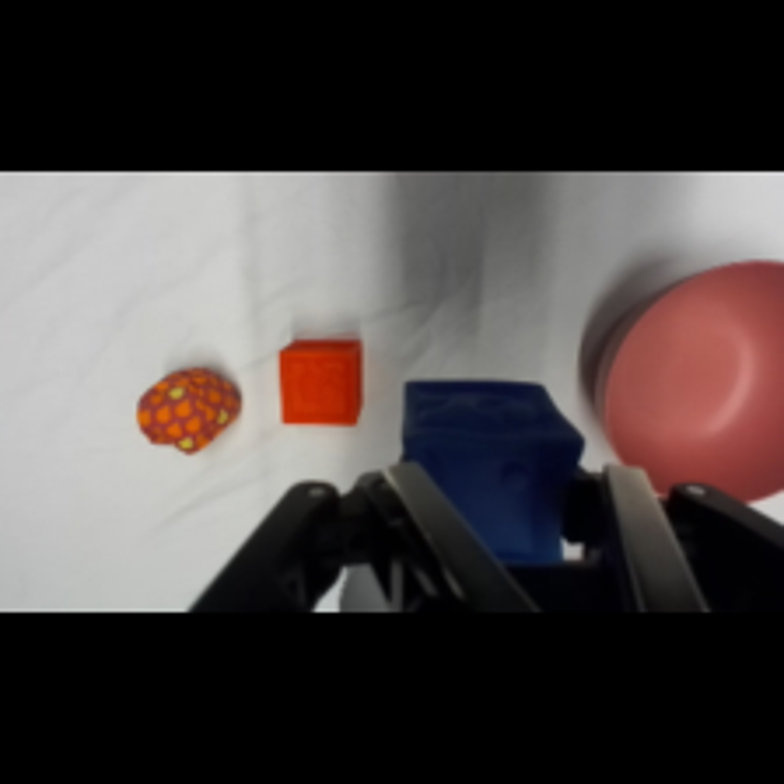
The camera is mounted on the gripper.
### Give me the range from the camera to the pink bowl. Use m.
It's roughly 0.347 meters from the lens.

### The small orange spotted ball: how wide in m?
About 0.069 meters, judging by the image.

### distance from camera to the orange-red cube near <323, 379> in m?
Maybe 0.310 meters.

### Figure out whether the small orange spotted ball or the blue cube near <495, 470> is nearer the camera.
That's the blue cube.

